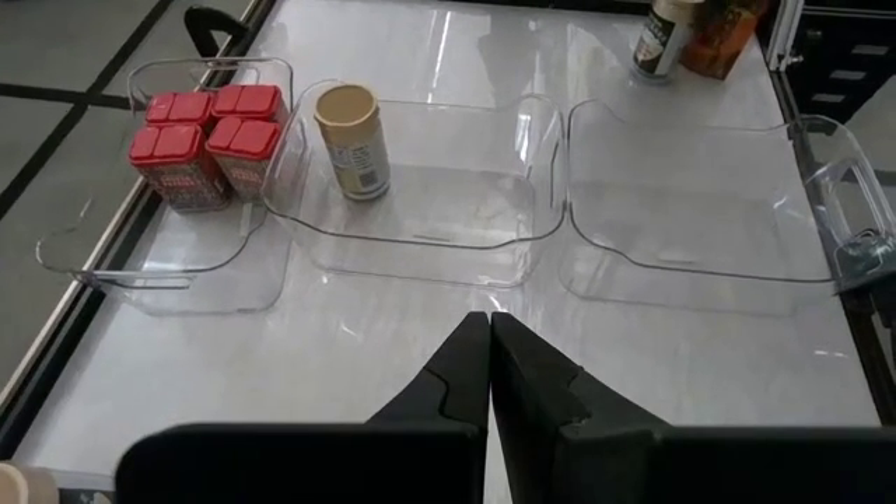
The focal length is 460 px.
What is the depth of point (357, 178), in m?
0.48
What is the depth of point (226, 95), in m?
0.47
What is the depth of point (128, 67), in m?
2.02
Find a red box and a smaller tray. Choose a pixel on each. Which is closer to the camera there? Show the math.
Red box: pixel (170, 156), depth ≈ 43.0 cm
Smaller tray: pixel (455, 228), depth ≈ 48.6 cm
Comparison: 43.0 < 48.6
Closer: red box
